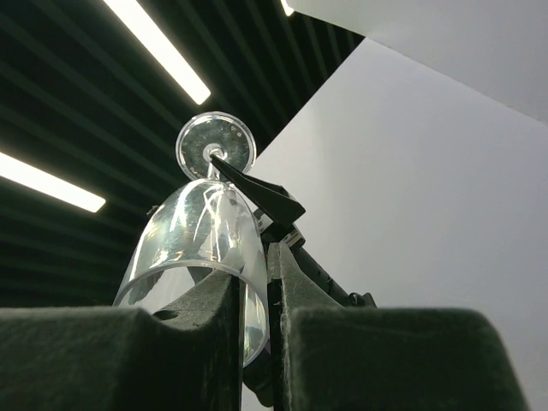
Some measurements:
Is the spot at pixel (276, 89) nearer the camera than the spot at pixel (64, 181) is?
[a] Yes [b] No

b

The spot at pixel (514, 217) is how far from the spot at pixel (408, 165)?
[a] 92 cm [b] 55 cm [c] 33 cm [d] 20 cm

d

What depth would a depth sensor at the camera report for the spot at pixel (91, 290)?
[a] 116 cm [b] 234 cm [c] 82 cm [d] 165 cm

b

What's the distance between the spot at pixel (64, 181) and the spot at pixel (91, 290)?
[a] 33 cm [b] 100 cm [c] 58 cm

b

